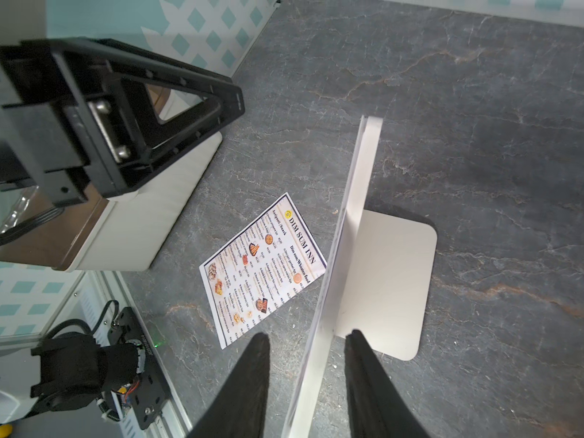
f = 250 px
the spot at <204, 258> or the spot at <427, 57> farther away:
The spot at <204, 258>.
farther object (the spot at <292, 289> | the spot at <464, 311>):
The spot at <292, 289>.
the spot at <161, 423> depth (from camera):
16.4 inches.
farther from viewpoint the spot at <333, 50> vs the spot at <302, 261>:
The spot at <333, 50>.
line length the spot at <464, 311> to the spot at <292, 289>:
8.4 inches.
